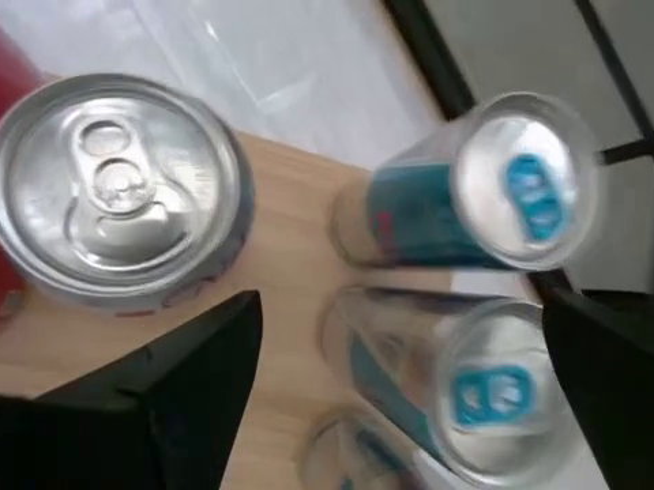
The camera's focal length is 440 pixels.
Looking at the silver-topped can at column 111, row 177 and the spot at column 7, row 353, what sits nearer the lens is the silver-topped can at column 111, row 177.
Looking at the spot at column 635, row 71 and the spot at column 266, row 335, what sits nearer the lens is the spot at column 266, row 335.
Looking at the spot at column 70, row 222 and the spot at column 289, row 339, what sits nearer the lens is the spot at column 70, row 222.
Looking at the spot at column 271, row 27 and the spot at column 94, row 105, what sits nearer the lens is the spot at column 94, row 105.
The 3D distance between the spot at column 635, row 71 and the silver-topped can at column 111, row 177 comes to 1.858 m.
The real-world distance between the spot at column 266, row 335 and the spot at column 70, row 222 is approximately 0.143 m.
